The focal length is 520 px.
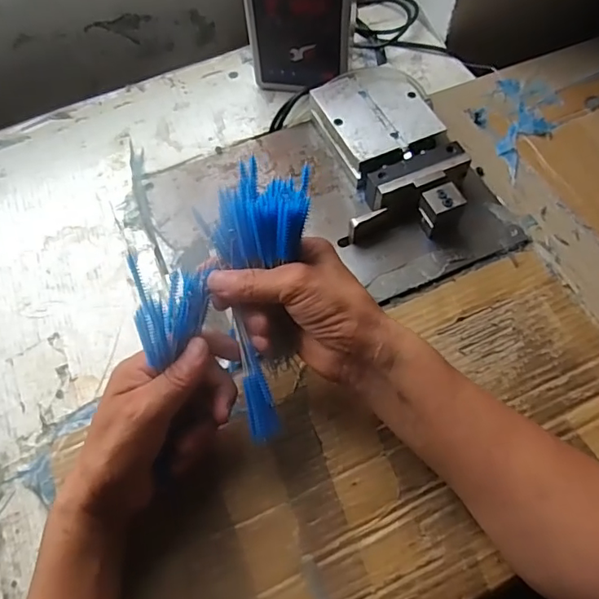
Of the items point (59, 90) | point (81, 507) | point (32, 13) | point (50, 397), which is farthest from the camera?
point (59, 90)

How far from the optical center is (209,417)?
379mm

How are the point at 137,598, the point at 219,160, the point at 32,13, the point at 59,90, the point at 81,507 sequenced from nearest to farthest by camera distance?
the point at 81,507, the point at 137,598, the point at 219,160, the point at 32,13, the point at 59,90

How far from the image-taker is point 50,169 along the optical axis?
21.93 inches

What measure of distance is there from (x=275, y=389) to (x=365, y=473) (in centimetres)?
9.3

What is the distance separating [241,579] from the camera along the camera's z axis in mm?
380

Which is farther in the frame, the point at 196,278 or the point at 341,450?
the point at 341,450

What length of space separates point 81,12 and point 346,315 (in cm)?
55.0

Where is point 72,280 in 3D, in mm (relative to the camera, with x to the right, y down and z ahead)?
(-218, -19, 491)

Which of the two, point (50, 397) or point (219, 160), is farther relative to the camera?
point (219, 160)

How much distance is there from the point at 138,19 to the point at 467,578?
706mm

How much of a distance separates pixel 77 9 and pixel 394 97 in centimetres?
41.7

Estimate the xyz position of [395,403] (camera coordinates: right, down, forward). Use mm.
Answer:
(63, 68, 357)

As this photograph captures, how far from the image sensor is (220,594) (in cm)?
37.6

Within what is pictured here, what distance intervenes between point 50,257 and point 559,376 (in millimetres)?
471

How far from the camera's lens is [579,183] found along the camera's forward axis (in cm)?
53.1

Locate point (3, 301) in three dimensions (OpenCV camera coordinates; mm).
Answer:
(-278, 2, 480)

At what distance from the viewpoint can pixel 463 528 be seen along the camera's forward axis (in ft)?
1.285

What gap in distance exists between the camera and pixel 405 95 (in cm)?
51.3

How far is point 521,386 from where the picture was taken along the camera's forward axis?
430mm

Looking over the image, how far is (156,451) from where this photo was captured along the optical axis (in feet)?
1.152

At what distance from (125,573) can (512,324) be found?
352 mm

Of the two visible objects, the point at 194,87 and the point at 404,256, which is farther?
the point at 194,87
